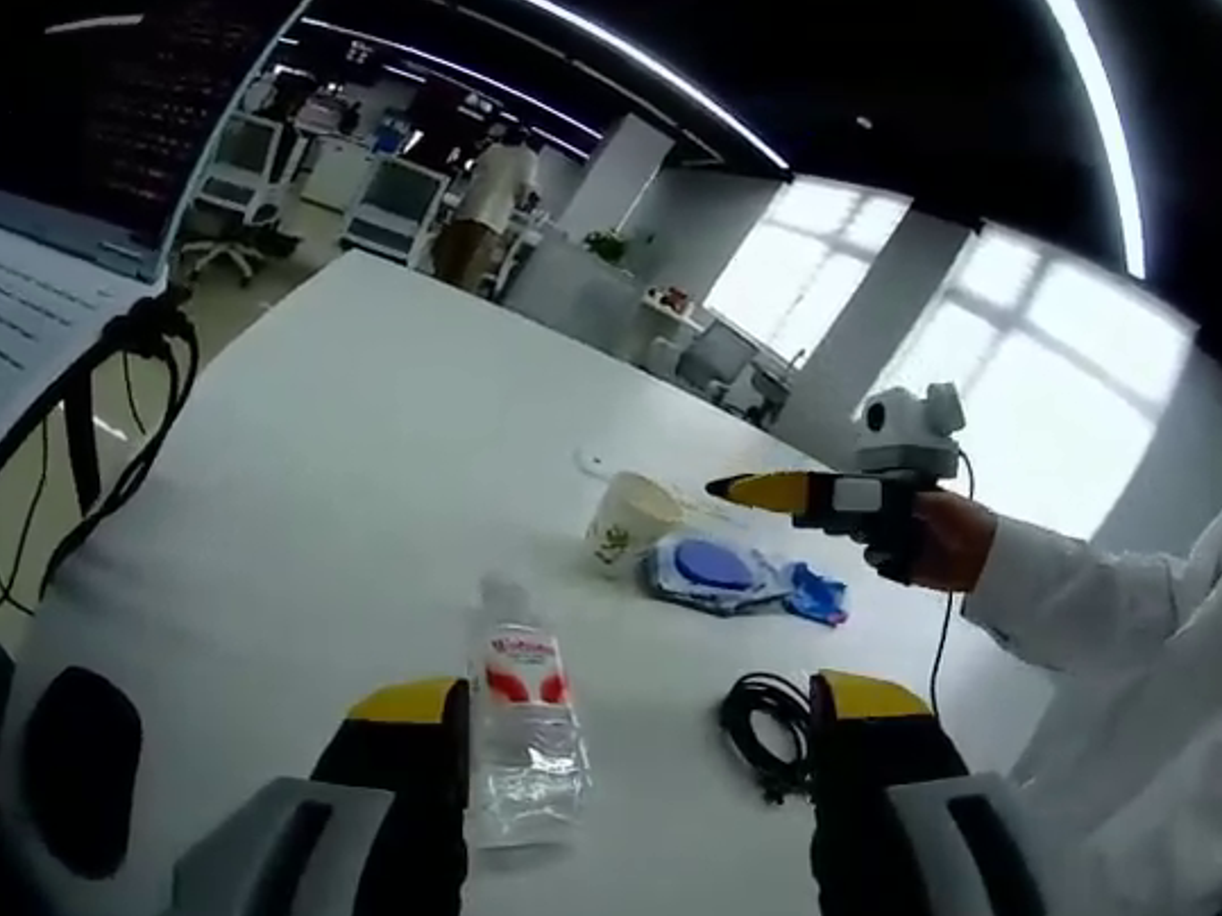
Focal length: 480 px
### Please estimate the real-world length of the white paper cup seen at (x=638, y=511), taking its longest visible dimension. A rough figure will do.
9 centimeters, roughly.

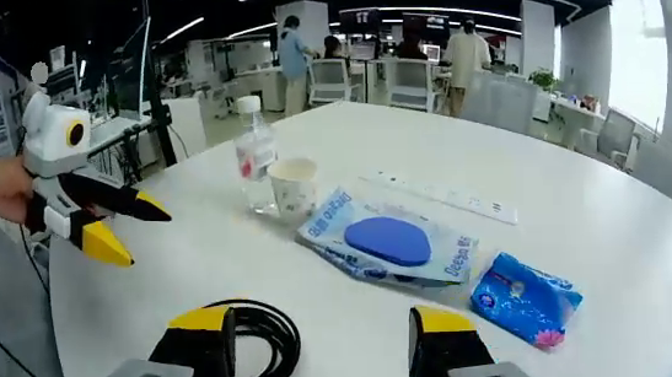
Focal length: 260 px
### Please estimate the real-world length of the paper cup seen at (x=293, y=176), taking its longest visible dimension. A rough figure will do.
9 centimeters, roughly.

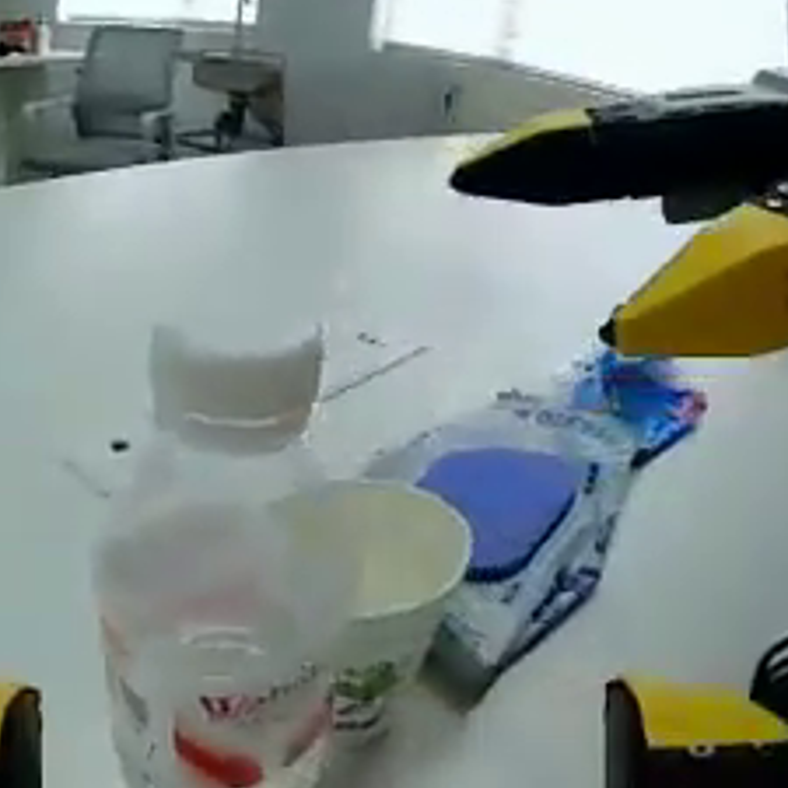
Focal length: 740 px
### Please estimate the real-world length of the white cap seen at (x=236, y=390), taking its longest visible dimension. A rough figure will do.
3 centimeters, roughly.

